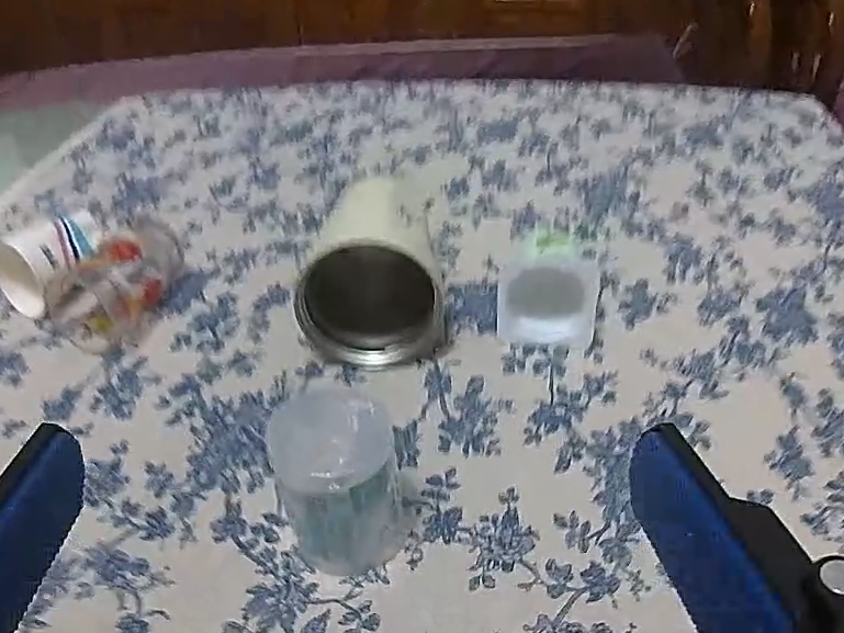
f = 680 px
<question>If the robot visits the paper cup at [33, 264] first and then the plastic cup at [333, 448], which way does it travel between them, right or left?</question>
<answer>right</answer>
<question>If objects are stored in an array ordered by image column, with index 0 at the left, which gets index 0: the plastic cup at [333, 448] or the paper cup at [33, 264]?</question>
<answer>the paper cup</answer>
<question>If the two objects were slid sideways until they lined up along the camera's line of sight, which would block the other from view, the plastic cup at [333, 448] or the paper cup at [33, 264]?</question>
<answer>the plastic cup</answer>
